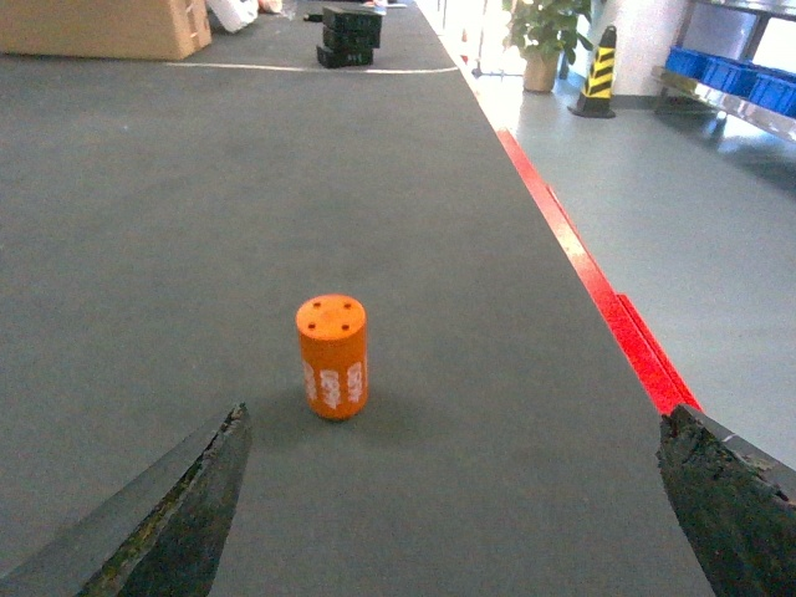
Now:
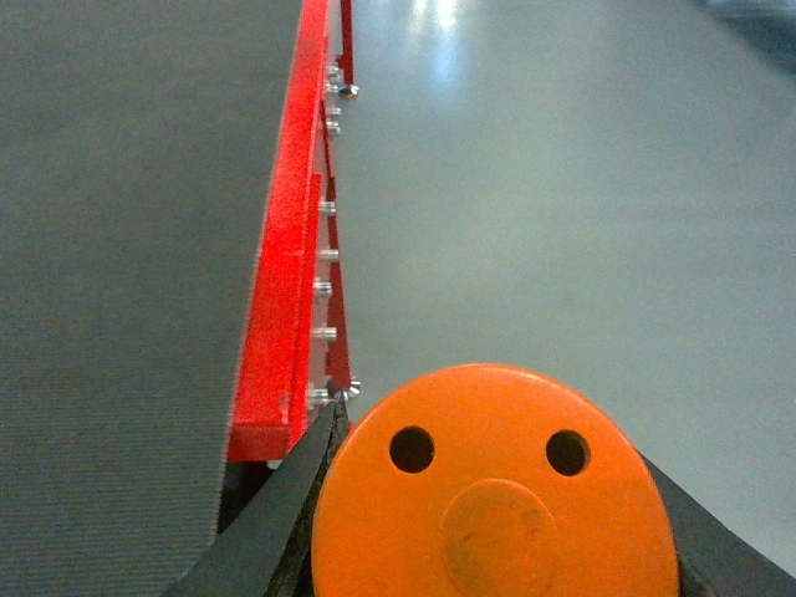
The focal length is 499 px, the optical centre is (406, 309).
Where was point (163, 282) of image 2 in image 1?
[568, 378]
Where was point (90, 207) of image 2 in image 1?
[467, 318]
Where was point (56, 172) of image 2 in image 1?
[421, 291]
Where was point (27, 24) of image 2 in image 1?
[316, 180]
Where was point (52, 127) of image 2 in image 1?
[392, 257]
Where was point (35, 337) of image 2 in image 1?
[501, 418]
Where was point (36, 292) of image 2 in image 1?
[476, 383]
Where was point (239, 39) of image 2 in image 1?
[482, 191]
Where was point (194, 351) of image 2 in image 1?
[633, 431]
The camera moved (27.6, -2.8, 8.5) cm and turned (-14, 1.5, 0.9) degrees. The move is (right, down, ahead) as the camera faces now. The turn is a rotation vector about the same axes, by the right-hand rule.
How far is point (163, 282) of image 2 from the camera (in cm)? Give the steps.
Same point in image 1: (568, 378)
Lens distortion: small
Without the rotation = (568, 378) rotated by (14, -1.5, -0.9) degrees = (553, 253)
Shift in x = 553 - 163 = 390 px
Pixels from centre = 553 - 406 = 147 px
Depth = (focal length * move right - pixels from centre * move ahead) / shift = (499 * 27.6 - 147 * 8.5) / 390 = (13772.4 - 1249.5) / 390 = 12522.9 / 390 = 32.1 cm
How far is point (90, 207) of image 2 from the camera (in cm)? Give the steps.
Same point in image 1: (467, 318)
Lens distortion: small
Without the rotation = (467, 318) rotated by (14, -1.5, -0.9) degrees = (454, 193)
Shift in x = 454 - 90 = 364 px
Pixels from centre = 454 - 406 = 48 px
Depth = (focal length * move right - pixels from centre * move ahead) / shift = (499 * 27.6 - 48 * 8.5) / 364 = (13772.4 - 408) / 364 = 13364.4 / 364 = 36.7 cm
